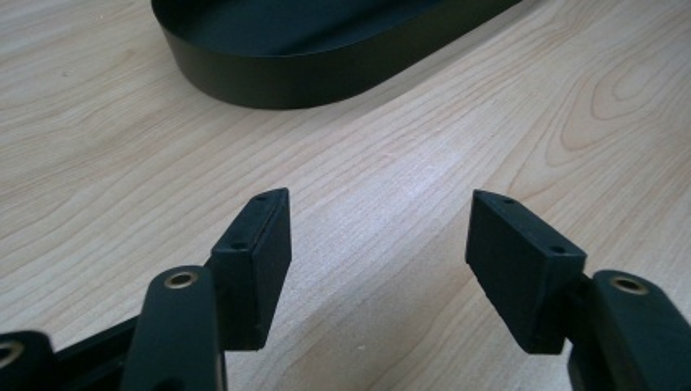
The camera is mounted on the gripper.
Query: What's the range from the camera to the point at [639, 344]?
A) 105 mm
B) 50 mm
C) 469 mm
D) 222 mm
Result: B)
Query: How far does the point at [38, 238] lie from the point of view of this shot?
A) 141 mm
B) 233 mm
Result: A)
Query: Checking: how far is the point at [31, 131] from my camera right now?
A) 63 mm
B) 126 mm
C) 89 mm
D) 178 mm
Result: D)
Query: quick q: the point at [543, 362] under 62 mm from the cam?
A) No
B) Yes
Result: A)
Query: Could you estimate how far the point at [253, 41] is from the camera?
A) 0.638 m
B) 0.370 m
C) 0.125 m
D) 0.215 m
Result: D)
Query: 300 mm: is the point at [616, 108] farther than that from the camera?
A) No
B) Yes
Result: A)
